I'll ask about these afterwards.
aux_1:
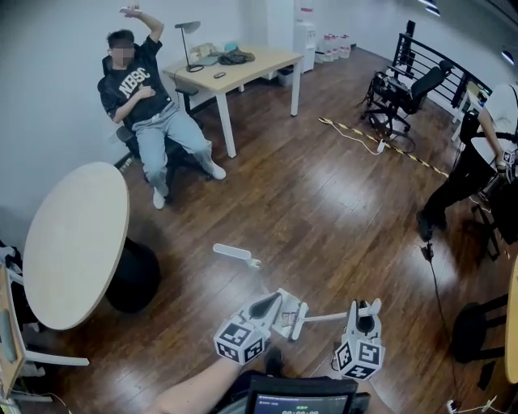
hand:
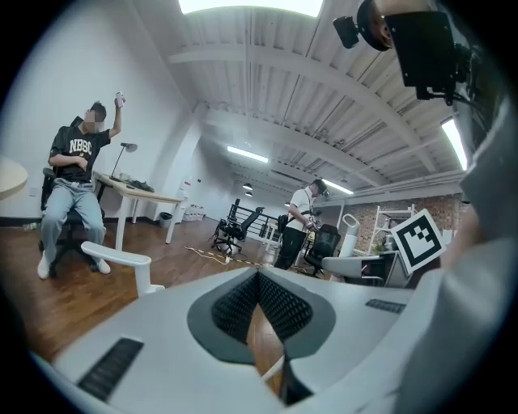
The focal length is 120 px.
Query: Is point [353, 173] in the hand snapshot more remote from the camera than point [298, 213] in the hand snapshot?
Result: yes
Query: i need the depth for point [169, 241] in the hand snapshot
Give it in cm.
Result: 259 cm
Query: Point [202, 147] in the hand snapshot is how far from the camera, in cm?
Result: 539 cm
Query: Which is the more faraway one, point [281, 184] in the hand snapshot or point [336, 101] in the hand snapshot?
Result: point [281, 184] in the hand snapshot
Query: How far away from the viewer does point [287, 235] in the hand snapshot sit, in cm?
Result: 225 cm
